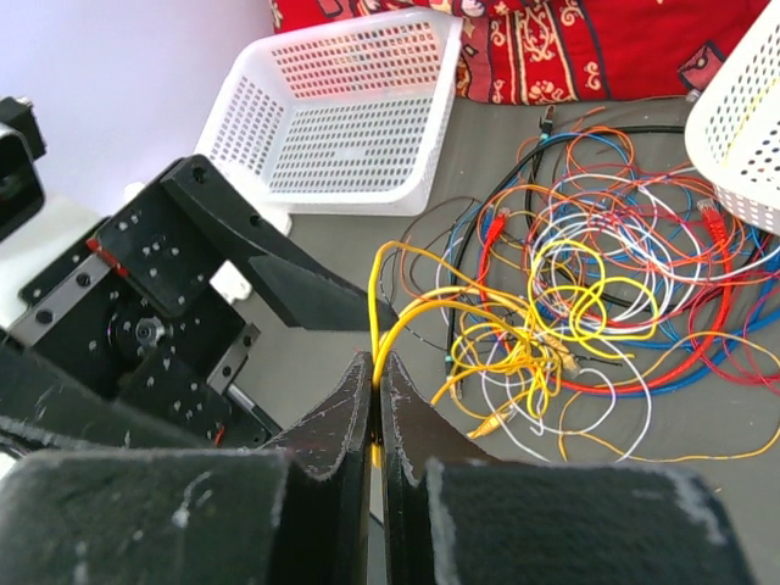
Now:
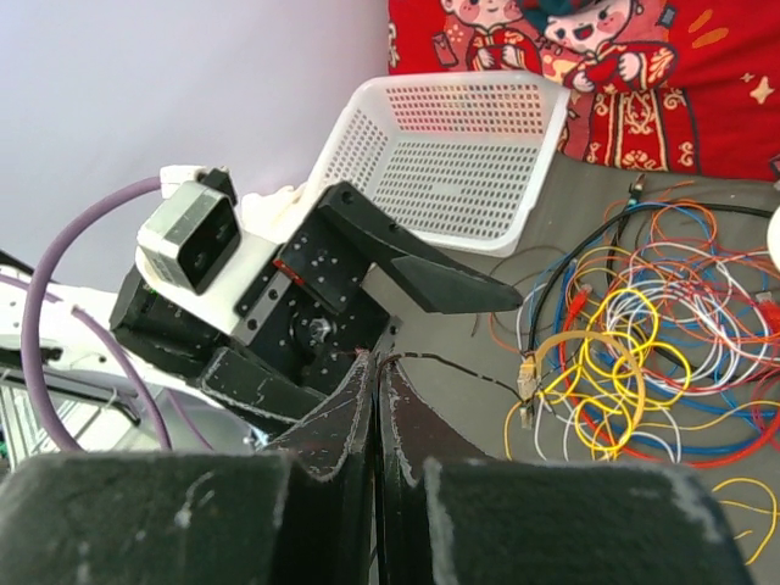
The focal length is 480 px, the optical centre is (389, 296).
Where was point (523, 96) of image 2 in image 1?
[416, 38]
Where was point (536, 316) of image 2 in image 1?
[456, 272]
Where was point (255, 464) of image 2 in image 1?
on the gripper
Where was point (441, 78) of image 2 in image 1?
[327, 30]
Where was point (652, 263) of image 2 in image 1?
[572, 197]
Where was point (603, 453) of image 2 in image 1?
[543, 413]
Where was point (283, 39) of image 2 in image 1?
[143, 0]
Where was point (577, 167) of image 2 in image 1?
[483, 110]
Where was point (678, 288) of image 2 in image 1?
[601, 219]
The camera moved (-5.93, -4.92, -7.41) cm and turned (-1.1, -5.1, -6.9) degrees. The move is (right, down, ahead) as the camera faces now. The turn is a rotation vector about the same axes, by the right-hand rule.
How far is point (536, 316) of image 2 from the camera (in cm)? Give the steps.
Same point in image 1: (456, 272)
Lens distortion: small
Corrected for the turn = (456, 272) rotated by (1.1, 5.1, 6.9) degrees = (503, 273)
Shift in y = 273 - 316 = -43 px
Pixels from centre = 273 - 296 = -23 px
Depth = (focal length * move down - pixels from centre * move ahead) / shift = (480 * (-4.92) - (-23) * (-7.41)) / (-43) = (-2361.6 - 170.43) / (-43) = -2532.03 / (-43) = 58.9 cm
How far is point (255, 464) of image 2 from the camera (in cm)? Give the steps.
Same point in image 1: it moves with the camera, so can't triangulate
Depth: about 3.4 cm
